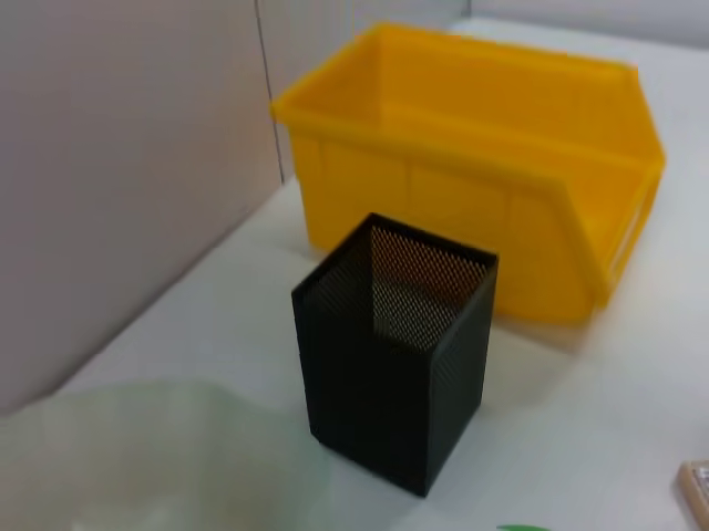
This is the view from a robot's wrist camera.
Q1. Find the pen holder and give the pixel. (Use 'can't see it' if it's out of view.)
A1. (393, 364)

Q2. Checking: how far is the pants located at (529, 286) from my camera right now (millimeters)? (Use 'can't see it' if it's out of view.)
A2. can't see it

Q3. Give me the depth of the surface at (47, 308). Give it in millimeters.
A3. 390 millimeters

